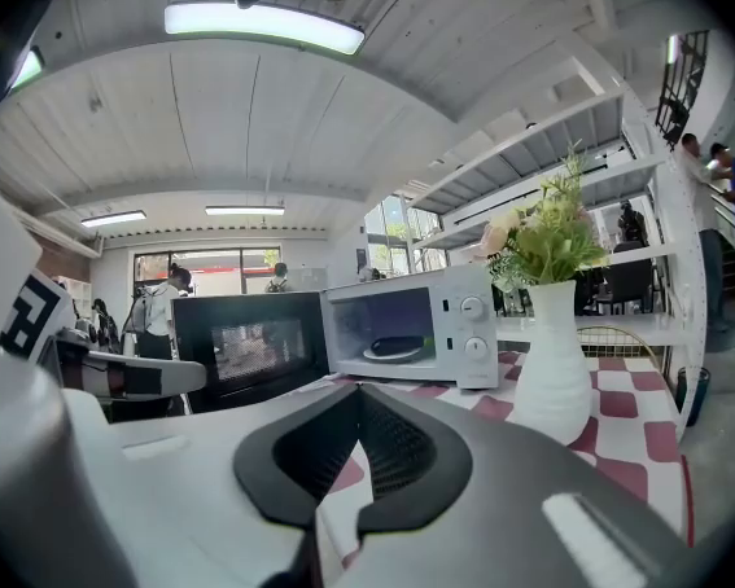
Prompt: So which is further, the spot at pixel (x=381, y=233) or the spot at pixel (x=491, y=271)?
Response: The spot at pixel (x=381, y=233)

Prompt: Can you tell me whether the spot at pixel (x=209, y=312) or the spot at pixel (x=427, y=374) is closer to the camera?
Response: The spot at pixel (x=209, y=312)

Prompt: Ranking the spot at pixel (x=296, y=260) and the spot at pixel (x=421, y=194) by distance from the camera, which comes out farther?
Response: The spot at pixel (x=296, y=260)

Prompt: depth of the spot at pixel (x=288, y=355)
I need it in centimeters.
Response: 44.7cm

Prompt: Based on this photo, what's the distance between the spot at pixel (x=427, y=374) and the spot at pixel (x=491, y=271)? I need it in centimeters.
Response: 27.8cm

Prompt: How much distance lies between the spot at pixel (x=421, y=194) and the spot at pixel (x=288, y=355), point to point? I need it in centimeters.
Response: 177.3cm

